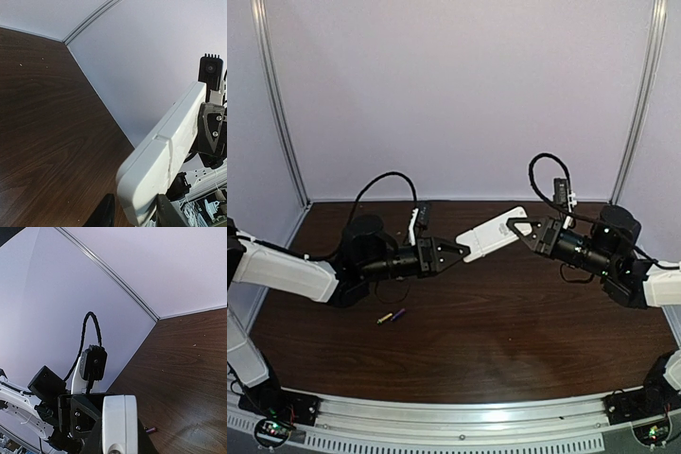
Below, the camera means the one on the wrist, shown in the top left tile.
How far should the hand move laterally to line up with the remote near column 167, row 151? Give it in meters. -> right by 0.018 meters
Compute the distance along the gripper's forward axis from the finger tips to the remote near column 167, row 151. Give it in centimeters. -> 1.0 centimeters
